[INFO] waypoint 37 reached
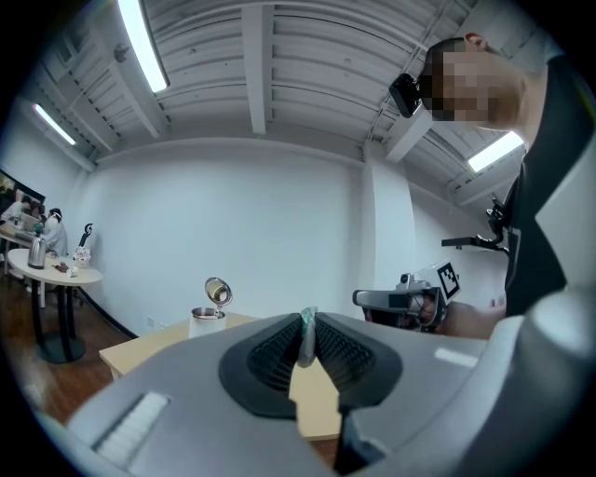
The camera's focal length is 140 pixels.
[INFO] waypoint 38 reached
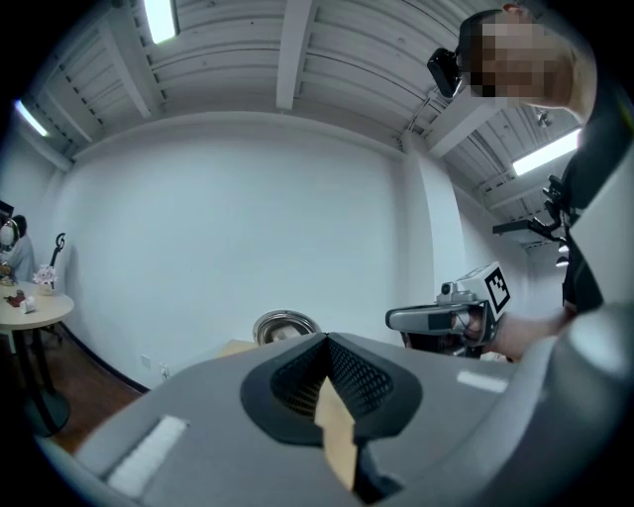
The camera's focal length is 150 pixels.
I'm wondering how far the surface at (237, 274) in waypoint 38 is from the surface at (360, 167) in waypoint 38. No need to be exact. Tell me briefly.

Close to 1.3 meters.

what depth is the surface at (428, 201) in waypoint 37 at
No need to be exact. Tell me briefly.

I'd say 1.6 meters.

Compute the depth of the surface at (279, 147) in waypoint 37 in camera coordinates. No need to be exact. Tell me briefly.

About 1.4 meters from the camera.

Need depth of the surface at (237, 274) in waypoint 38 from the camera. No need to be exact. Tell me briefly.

0.9 meters.

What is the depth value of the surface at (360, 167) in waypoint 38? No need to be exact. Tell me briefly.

The surface at (360, 167) in waypoint 38 sits about 1.2 meters away.

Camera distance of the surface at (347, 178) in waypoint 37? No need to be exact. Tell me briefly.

Looks like 1.5 meters.

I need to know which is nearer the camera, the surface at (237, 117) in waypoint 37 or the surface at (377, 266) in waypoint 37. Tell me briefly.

the surface at (377, 266) in waypoint 37

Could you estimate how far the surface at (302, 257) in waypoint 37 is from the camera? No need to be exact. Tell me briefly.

Around 1.3 meters.

